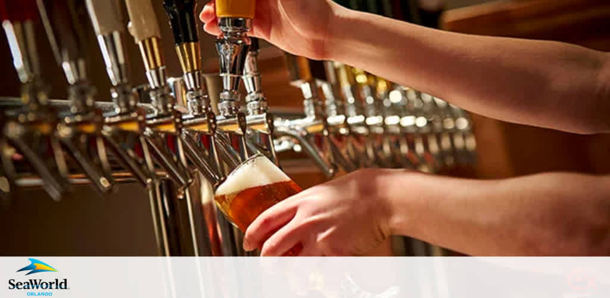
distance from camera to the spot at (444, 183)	4.4 ft
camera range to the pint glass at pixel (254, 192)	4.1 ft
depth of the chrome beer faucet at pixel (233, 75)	4.3 ft
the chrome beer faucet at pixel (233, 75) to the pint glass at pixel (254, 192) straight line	0.4 ft
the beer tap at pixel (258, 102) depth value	4.6 ft
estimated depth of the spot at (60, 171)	3.8 ft
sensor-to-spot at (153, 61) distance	4.2 ft
